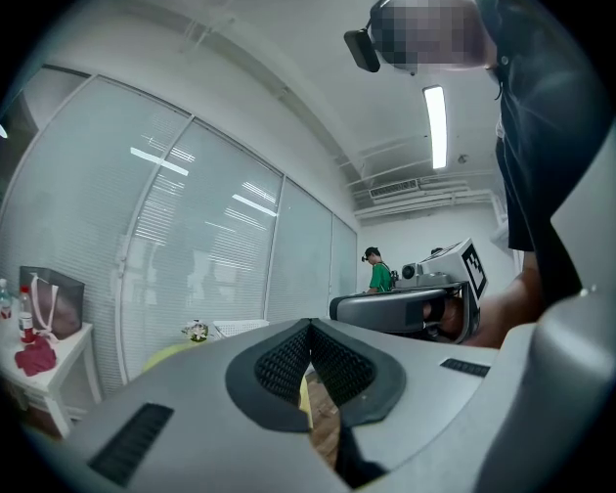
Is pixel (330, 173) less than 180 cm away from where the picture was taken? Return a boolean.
False
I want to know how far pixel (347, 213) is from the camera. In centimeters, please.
About 289.9 cm.
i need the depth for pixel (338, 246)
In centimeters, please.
The camera is 249.8 cm from pixel (338, 246).
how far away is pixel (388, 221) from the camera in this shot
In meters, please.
Around 3.110 m.
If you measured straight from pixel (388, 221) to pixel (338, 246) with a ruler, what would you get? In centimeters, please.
roughly 155.5 cm
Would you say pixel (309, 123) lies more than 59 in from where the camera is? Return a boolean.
True
